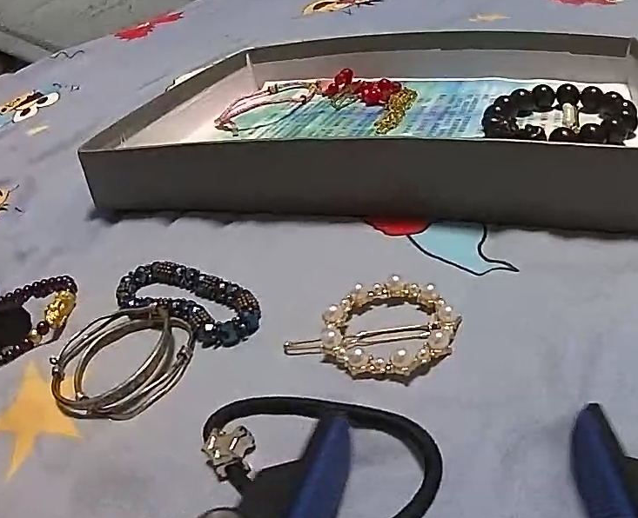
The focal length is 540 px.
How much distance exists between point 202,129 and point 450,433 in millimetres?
303

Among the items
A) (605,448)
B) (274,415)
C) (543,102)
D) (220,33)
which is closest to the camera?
(605,448)

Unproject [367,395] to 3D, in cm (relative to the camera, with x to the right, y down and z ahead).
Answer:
(1.2, 3.6, 13.7)

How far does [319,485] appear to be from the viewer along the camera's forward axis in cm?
9.5

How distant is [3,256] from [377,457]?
0.25m

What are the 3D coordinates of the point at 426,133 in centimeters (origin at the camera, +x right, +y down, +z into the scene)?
(5.7, -6.9, 28.4)

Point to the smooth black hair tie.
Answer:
[413,485]

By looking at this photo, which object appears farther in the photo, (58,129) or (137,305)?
(58,129)

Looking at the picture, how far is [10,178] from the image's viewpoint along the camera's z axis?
38.2cm

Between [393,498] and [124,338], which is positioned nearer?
[393,498]

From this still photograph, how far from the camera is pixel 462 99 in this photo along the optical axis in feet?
1.04

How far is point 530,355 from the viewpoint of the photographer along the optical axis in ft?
0.44

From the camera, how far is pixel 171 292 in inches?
8.13

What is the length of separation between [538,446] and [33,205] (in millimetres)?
335

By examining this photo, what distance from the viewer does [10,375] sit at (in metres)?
0.18

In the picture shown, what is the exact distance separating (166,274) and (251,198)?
0.169 feet

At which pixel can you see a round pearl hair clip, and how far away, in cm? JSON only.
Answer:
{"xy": [391, 328], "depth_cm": 15.6}

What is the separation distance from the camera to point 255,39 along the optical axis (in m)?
0.58

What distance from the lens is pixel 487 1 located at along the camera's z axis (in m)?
0.63
